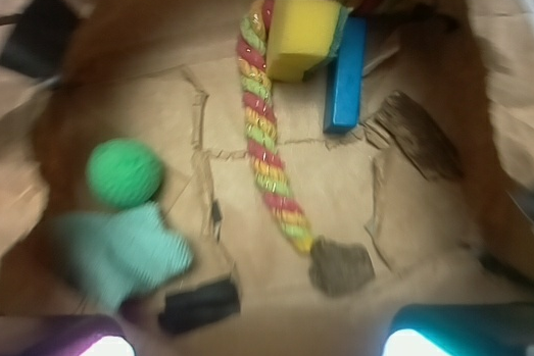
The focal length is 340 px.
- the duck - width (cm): not found
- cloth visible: yes
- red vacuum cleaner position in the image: no red vacuum cleaner in this image
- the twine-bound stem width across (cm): can't see any twine-bound stem
